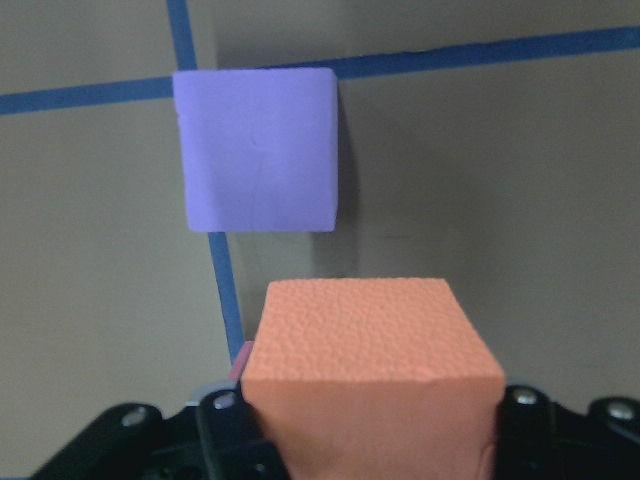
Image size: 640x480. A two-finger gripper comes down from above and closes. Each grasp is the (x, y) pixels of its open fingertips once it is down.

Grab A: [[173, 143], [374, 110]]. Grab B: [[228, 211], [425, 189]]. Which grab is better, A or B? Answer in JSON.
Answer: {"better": "A", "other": "finger_hits_object"}

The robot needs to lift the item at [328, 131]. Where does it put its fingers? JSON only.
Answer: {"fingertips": [[254, 36], [276, 244]]}

